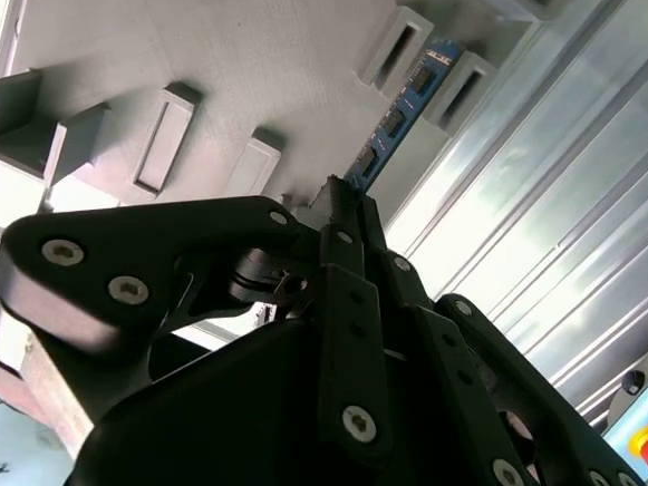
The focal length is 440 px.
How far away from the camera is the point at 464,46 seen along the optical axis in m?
0.208

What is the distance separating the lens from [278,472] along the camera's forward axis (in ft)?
0.202

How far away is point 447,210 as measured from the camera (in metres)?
0.257

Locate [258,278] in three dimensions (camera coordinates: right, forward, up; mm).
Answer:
(-17, 113, -9)

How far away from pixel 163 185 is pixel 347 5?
129mm

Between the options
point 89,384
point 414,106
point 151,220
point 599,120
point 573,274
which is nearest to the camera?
point 89,384

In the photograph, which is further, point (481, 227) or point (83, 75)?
point (481, 227)

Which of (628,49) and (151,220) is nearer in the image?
(151,220)

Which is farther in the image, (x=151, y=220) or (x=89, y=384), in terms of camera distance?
(x=151, y=220)

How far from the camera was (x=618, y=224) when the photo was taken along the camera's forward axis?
0.262 metres

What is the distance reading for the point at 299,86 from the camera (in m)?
0.216

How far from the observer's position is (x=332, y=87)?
0.711 feet

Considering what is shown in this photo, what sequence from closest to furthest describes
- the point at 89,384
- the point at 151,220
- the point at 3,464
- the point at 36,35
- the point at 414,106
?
the point at 89,384
the point at 151,220
the point at 414,106
the point at 36,35
the point at 3,464

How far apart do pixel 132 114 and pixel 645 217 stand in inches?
11.54

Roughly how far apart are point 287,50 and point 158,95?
0.064m

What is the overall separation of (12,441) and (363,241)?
179.4 cm

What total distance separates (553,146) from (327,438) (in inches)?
9.03

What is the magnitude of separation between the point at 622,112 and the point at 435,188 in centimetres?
10.2

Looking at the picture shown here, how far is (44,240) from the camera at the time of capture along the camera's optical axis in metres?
0.075

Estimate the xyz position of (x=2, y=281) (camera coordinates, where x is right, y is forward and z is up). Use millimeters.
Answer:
(-53, 71, -6)

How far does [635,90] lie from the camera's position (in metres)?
0.225

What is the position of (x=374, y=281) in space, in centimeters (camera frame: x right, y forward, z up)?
(1.4, 12.6, -1.1)

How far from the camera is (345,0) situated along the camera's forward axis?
19.8 centimetres
